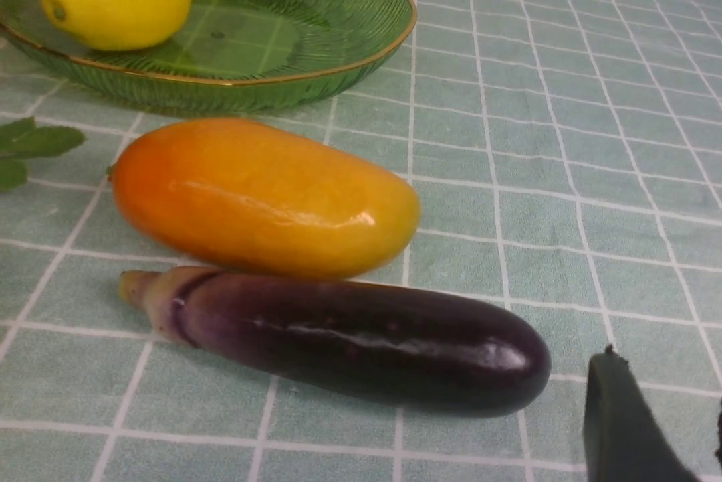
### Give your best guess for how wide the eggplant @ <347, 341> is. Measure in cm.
3.9 centimetres

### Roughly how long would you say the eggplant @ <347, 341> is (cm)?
13.4 centimetres

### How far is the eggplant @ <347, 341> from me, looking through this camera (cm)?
19.8 centimetres

